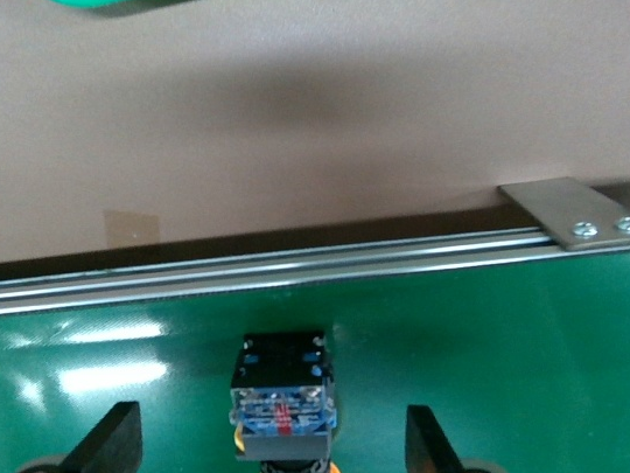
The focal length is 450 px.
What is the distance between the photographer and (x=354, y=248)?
0.181 metres

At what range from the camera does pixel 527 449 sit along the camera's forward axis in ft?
0.641

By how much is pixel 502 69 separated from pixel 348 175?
3.18 inches

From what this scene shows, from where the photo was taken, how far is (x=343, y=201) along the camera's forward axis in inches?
8.87

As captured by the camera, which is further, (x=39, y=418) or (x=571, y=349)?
(x=39, y=418)

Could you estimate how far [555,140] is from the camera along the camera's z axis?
209 mm

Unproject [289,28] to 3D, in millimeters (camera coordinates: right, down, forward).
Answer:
(-11, -88, 194)

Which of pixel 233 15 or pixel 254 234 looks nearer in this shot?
pixel 233 15

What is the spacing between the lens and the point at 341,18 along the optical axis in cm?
19.1

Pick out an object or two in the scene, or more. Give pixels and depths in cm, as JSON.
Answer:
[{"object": "yellow button", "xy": [285, 419], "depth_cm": 16.6}]

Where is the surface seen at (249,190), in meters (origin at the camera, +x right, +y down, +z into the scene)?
(-0.033, -0.022, 0.225)

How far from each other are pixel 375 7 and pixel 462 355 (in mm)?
146

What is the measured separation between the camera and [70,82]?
20.7 centimetres

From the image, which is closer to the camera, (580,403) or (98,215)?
(580,403)

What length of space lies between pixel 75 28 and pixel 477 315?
0.679 ft

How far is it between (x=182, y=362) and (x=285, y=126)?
0.114 meters

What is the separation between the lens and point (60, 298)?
0.180 m

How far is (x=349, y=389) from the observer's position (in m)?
0.185
